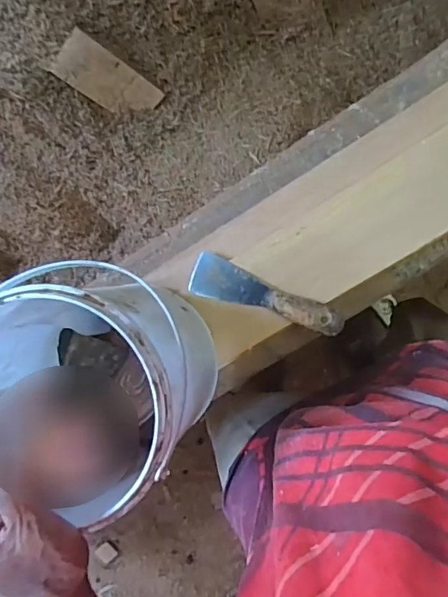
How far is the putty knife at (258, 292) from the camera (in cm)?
51.2
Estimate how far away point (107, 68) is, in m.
0.84
